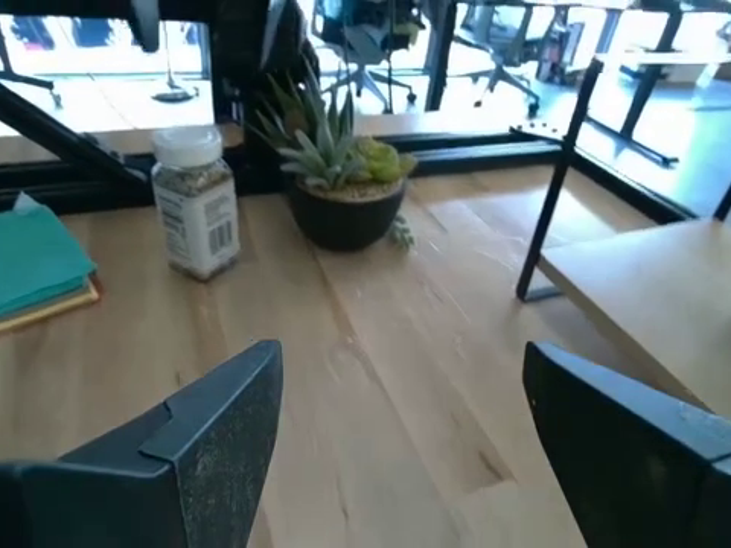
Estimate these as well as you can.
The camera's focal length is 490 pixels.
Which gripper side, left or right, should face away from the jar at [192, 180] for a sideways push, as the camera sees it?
right
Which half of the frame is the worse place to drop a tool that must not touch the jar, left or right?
left
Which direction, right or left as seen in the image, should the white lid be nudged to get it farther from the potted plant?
left
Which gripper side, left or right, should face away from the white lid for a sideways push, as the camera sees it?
right
